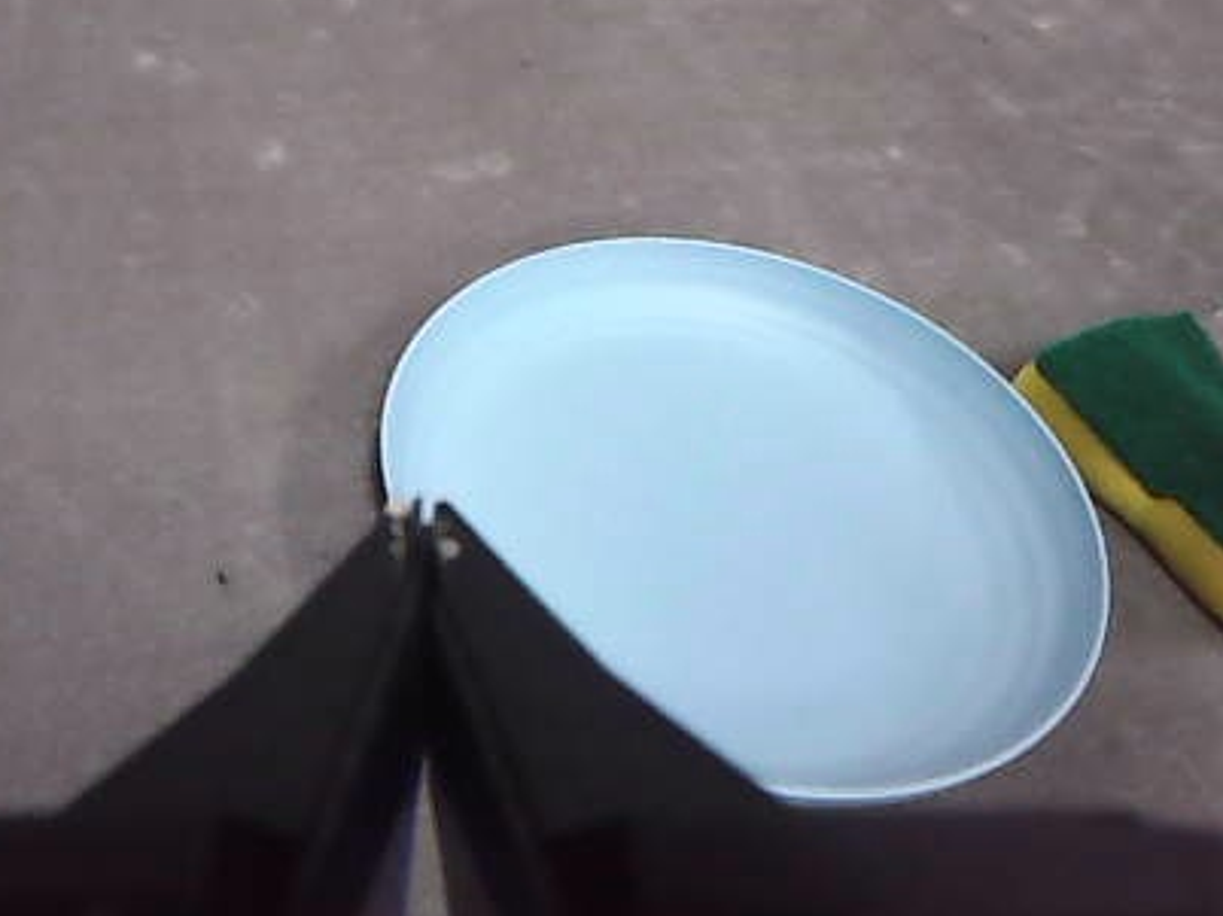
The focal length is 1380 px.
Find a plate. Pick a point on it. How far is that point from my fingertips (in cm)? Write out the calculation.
Where the fingertips would meet: at (420, 549), depth ≈ 13.3 cm
Plate: at (774, 494), depth ≈ 41.3 cm
Ahead = object depth − fingertip depth = 41.3 − 13.3 = 28.0 cm
Right of the fingertips ≈ 10.5 cm
Down from the fingertips ≈ 4.0 cm
Total distance = √(ahead² + right² + down²) = √(28.0² + 10.5² + 4.0²) = 30.2 cm
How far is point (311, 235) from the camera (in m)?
0.49
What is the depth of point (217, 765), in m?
0.08
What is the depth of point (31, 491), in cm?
39.2
